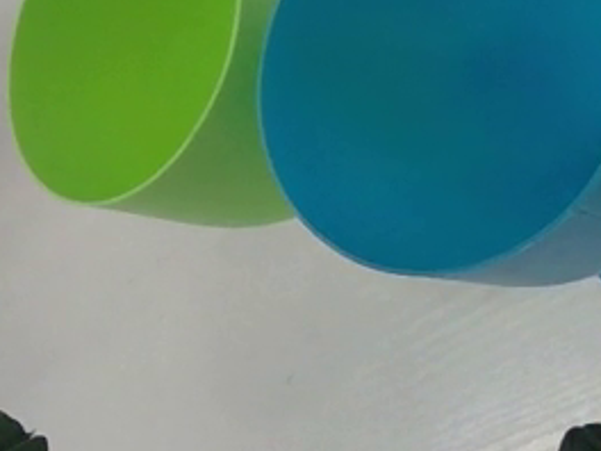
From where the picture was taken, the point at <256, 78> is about twenty-three centimetres away.
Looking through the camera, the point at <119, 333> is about forty-seven centimetres away.
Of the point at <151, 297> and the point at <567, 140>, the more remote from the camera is the point at <151, 297>.
